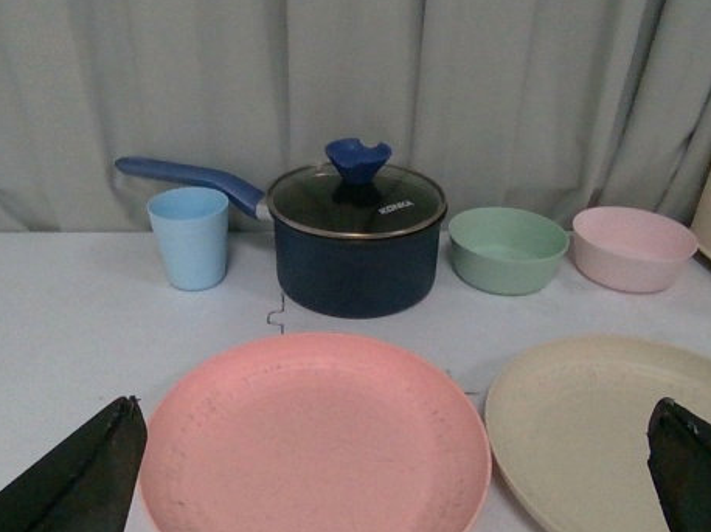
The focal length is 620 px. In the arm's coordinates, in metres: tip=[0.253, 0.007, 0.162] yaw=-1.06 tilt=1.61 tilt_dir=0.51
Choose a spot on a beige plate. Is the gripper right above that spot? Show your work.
Beige plate: pixel (570, 407)
Spot straight below the gripper: below the image
Gap right in the image ~ 0.177 m
Gap up in the image ~ 0.281 m
Image right, in the arm's axes = (cos(yaw), sin(yaw)) = (cos(-1.06), sin(-1.06)) = (0.489, -0.872)
Image up, in the arm's axes = (-sin(yaw), cos(yaw)) = (0.872, 0.489)
Move = gap right * image right + gap up * image up = 0.177 * (0.489, -0.872) + 0.281 * (0.872, 0.489) = (0.332, -0.017) m
Goal = tip + move = (0.253, 0.007) + (0.332, -0.017) = (0.585, -0.010) m
Distance to move = sqrt(0.332**2 + (-0.017)**2) = 0.332 m
Lined up (within 0.02 m)? 0.332 >= 0.02, so no
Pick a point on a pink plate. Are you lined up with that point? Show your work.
Pink plate: pixel (319, 464)
Spot straight below the gripper: below the image
Gap right in the image ~ -0.009 m
Gap up in the image ~ 0.235 m
Image right, in the arm's axes = (cos(yaw), sin(yaw)) = (cos(-1.06), sin(-1.06)) = (0.489, -0.872)
Image up, in the arm's axes = (-sin(yaw), cos(yaw)) = (0.872, 0.489)
Move = gap right * image right + gap up * image up = -0.009 * (0.489, -0.872) + 0.235 * (0.872, 0.489) = (0.201, 0.123) m
Goal = tip + move = (0.253, 0.007) + (0.201, 0.123) = (0.454, 0.130) m
Distance to move = sqrt(0.201**2 + 0.123**2) = 0.236 m
Lined up (within 0.02 m)? 0.236 >= 0.02, so no
